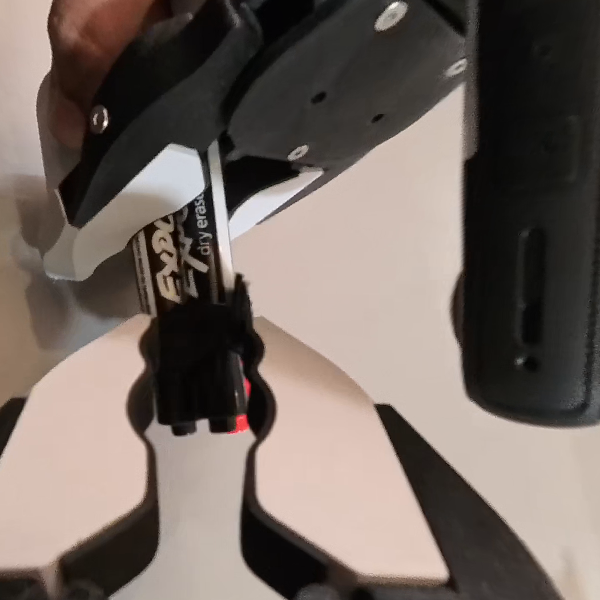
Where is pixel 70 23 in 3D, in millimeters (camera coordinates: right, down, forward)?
(-55, -64, 106)

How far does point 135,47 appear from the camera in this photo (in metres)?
0.096

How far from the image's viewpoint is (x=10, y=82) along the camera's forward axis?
0.637 ft

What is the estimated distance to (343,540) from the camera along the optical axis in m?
0.068

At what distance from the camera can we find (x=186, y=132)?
0.357 feet

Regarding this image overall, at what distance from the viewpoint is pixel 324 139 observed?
13.5 cm

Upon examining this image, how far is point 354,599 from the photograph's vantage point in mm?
63

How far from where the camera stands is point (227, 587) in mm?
190

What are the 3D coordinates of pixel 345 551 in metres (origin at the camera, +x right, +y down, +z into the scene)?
(0.006, 0.037, 0.066)

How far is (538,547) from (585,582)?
0.178 ft

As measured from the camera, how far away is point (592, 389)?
0.086 meters

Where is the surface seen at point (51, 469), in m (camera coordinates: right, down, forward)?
(-0.043, 0.029, 0.068)

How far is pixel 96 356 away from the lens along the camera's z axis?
99 mm
